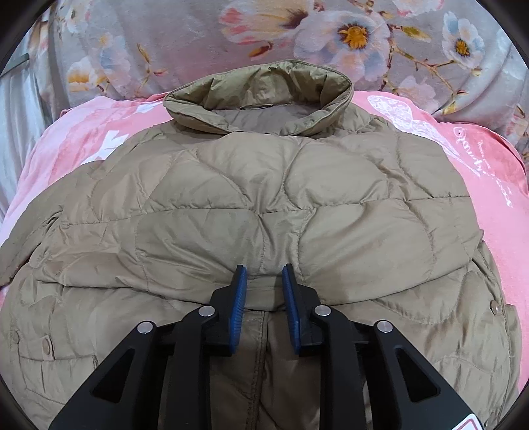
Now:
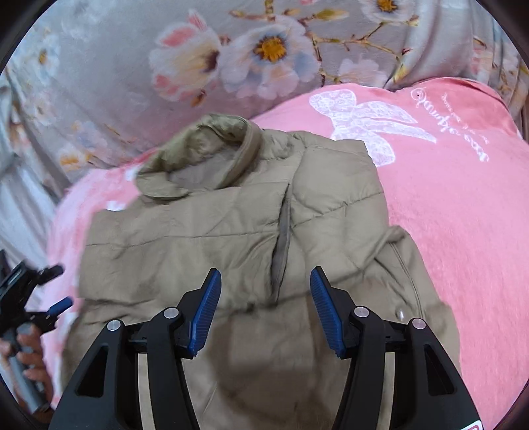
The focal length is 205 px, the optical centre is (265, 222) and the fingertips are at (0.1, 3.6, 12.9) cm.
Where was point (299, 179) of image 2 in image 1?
[403, 157]
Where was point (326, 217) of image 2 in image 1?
[435, 201]
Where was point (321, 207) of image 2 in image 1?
[432, 190]
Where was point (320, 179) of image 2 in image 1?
[422, 164]
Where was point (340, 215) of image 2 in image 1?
[446, 204]
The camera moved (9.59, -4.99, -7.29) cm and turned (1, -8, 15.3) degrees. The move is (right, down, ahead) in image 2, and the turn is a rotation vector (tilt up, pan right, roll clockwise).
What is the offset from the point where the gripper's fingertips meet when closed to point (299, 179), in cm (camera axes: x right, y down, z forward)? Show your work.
In image 1: (403, 157)
Lens distortion: too large to triangulate
Depth by eye ≈ 21.1 cm
Right of the camera = (x − centre x) × depth / focal length = (299 − 265) × 21.1 / 205 = 3.5 cm
Down from the camera = (y − centre y) × depth / focal length = (179 − 222) × 21.1 / 205 = -4.4 cm
From the fingertips = (right, down, depth) − fingertips = (3.5, -4.4, 21.1) − (0.1, 3.6, 12.9) = (3.4, -8.0, 8.2) cm
Between the fingers? no
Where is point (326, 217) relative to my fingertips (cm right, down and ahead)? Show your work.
In image 1: (435, 201)
Lens distortion: too large to triangulate
Depth by eye ≈ 18.3 cm
Right of the camera ≈ 5.6 cm
Down from the camera ≈ -0.5 cm
From the fingertips = (right, down, depth) − fingertips = (5.6, -0.5, 18.3) − (0.1, 3.6, 12.9) = (5.5, -4.1, 5.4) cm
Between the fingers? no
